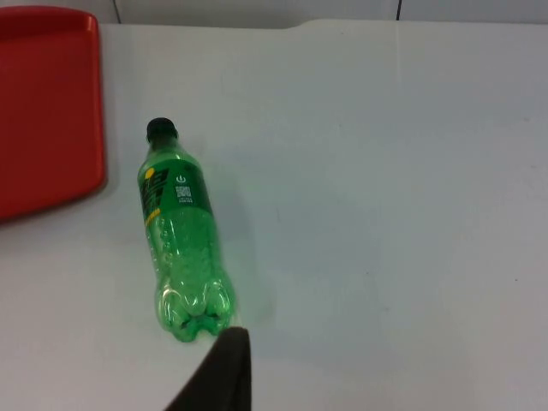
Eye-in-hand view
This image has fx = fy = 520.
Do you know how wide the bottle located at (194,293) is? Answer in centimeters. Approx. 5.8 centimeters.
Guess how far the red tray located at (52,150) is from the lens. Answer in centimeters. Approx. 57.1 centimeters.
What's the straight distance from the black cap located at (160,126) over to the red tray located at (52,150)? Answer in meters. Approx. 0.132 meters.
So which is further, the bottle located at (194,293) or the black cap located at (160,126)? The black cap.
